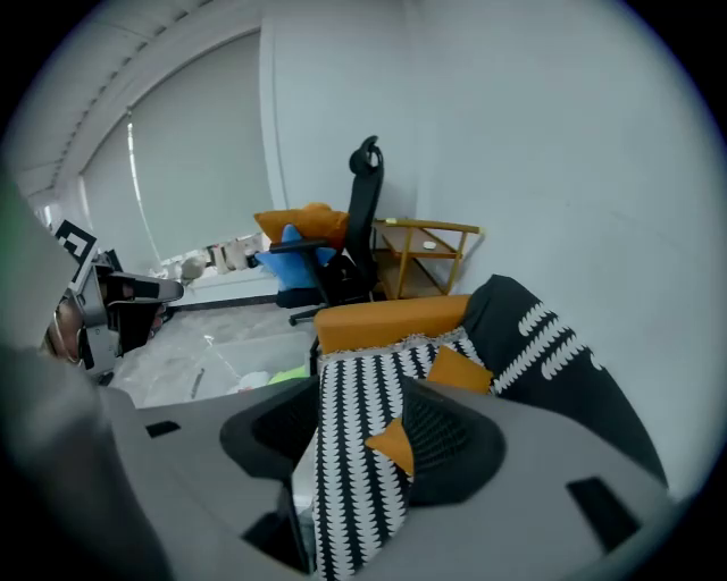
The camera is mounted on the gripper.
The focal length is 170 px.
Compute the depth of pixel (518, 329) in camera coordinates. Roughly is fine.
about 378 millimetres
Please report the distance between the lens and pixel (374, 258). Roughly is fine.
about 1148 millimetres
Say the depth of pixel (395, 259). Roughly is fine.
about 1136 millimetres
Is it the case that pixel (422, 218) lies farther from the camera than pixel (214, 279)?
no
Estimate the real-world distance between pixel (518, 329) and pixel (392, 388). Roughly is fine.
about 402 millimetres
